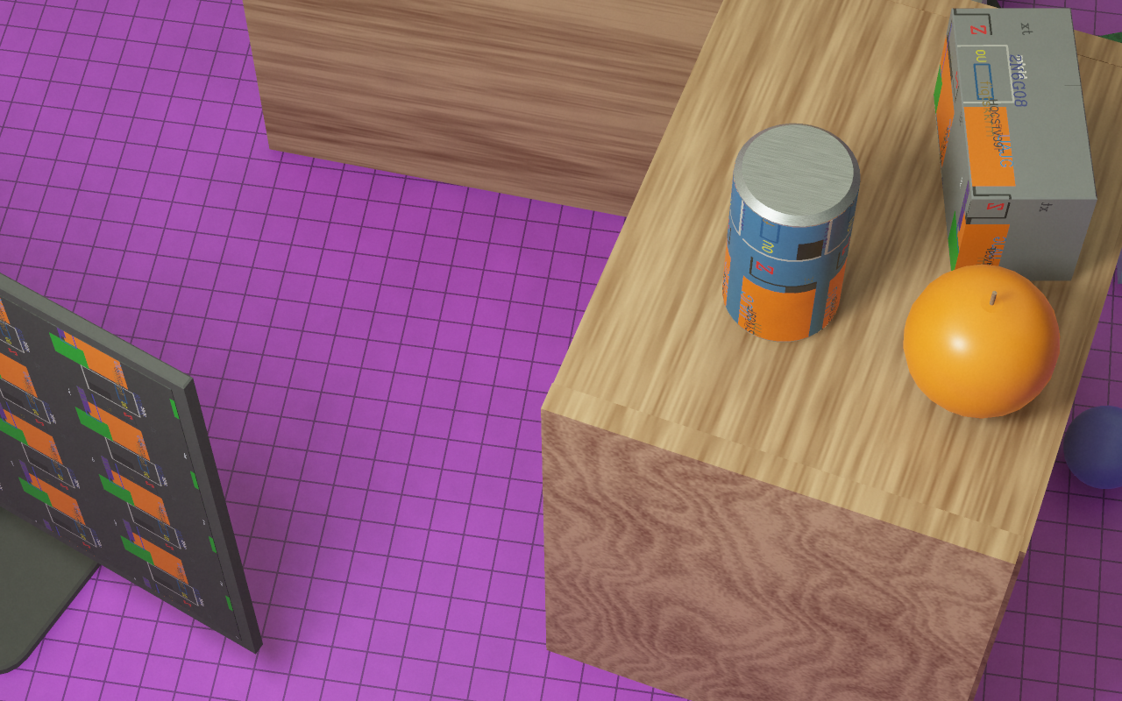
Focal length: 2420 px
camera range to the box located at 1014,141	132 centimeters.
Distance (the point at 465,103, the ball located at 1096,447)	49 centimeters.
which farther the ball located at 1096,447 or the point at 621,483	The ball located at 1096,447.
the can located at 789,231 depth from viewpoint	125 centimeters.
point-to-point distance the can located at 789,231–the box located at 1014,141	15 centimeters.
